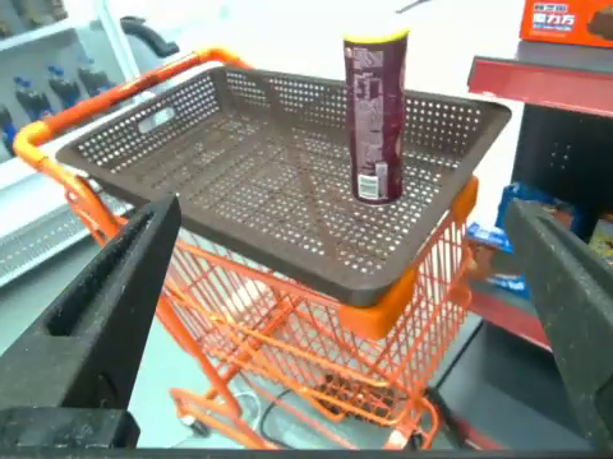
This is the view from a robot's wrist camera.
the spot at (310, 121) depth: 587 mm.
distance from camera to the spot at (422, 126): 487 mm.
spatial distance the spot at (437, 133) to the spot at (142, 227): 434 mm.
